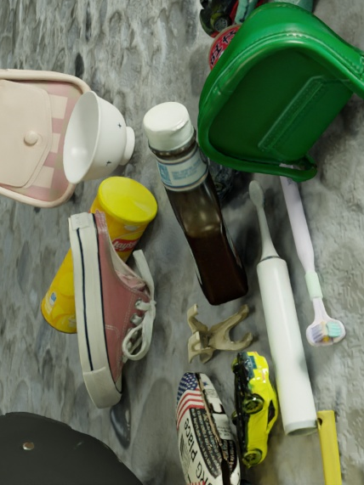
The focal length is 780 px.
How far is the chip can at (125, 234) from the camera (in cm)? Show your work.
Edge pixels: (136, 180), (61, 332)
True size parallel to the image plane ≈ 20.4 cm
Size in pixels = sqrt((136 - 61)^2 + (332 - 180)^2) = 169 px
Depth = focal length * true size / size in pixels = 780 * 20.4 / 169 = 94.2 cm
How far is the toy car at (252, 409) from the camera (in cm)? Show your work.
Edge pixels: (254, 351), (256, 465)
True size parallel to the image plane ≈ 9.2 cm
Size in pixels = sqrt((256 - 254)^2 + (465 - 351)^2) = 114 px
Depth = focal length * true size / size in pixels = 780 * 9.2 / 114 = 62.9 cm
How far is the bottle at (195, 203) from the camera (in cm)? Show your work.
Edge pixels: (160, 102), (230, 301)
True size parallel to the image plane ≈ 17.6 cm
Size in pixels = sqrt((230 - 160)^2 + (301 - 102)^2) = 211 px
Depth = focal length * true size / size in pixels = 780 * 17.6 / 211 = 65.1 cm
